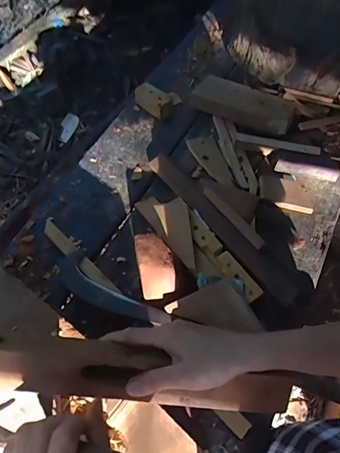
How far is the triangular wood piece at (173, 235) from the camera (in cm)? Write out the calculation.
Opposite edges: (139, 201), (195, 268)
Physical size: about 19.5 cm
Size in pixels = sqrt((195 - 139)^2 + (268 - 201)^2) = 87 px
Focal length: about 350 px
Distance = focal length * physical size / size in pixels = 350 * 19.5 / 87 = 78.4 cm
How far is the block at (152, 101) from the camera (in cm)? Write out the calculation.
Opposite edges: (135, 89), (165, 107)
Physical size: about 10.4 cm
Size in pixels = sqrt((165 - 135)^2 + (107 - 89)^2) = 35 px
Distance = focal length * physical size / size in pixels = 350 * 10.4 / 35 = 104.0 cm
